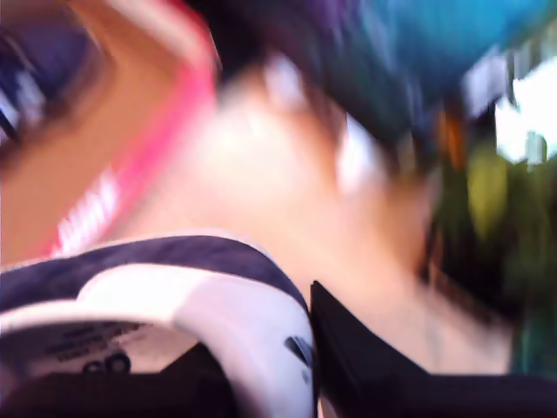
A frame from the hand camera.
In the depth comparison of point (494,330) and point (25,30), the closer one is point (25,30).
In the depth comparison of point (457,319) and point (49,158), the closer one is point (49,158).
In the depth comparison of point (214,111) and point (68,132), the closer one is point (68,132).
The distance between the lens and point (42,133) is 39.2 centimeters.
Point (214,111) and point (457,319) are 37.4 centimeters apart.
